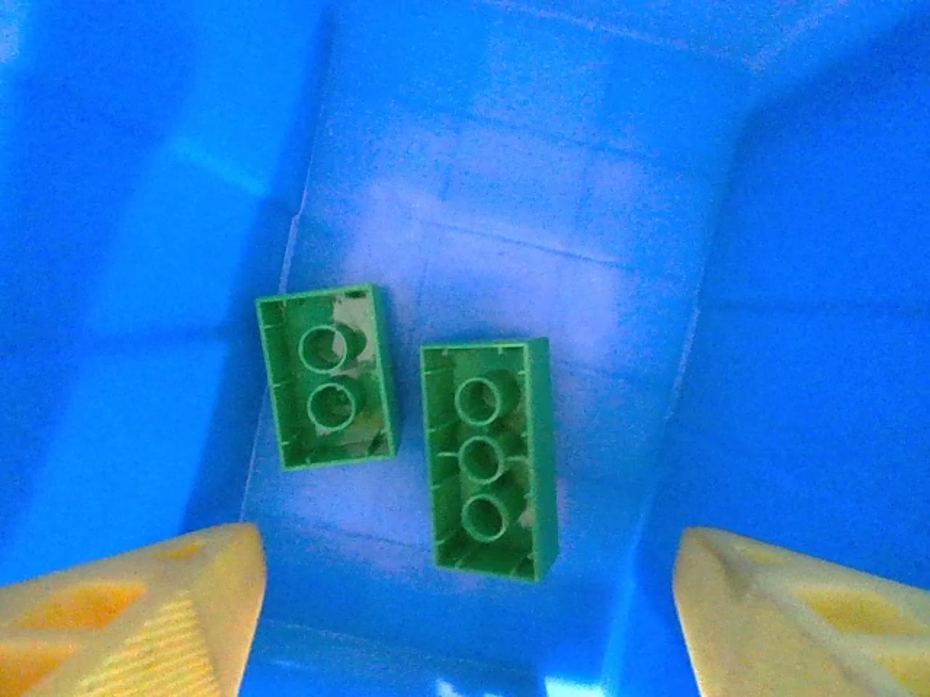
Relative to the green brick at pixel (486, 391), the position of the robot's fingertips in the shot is lower.
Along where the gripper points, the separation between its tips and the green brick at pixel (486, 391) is 6.7 cm.
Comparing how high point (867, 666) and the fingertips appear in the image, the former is lower.
